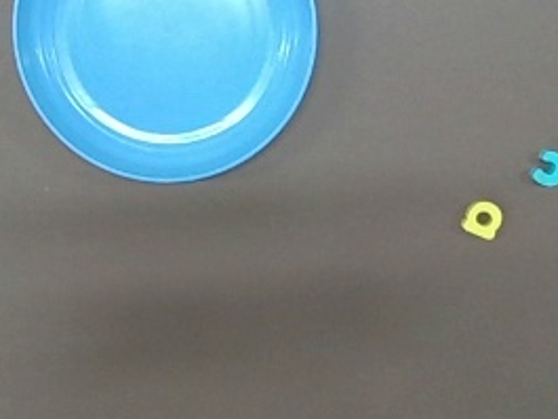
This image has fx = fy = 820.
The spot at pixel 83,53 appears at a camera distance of 535 millimeters.
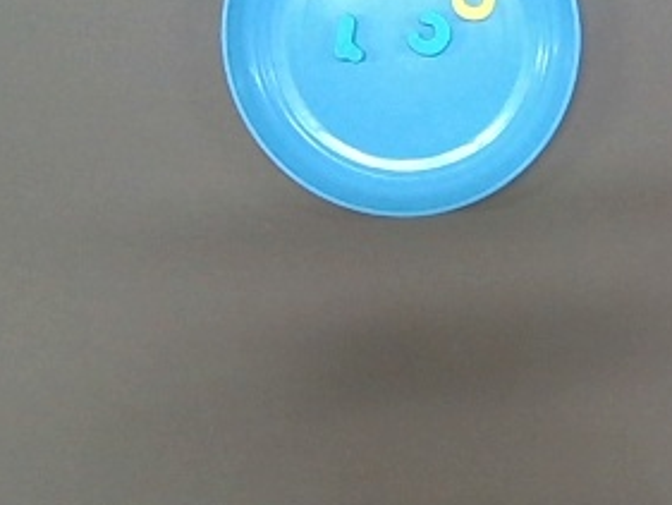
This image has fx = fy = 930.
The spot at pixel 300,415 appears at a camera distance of 597 millimeters.
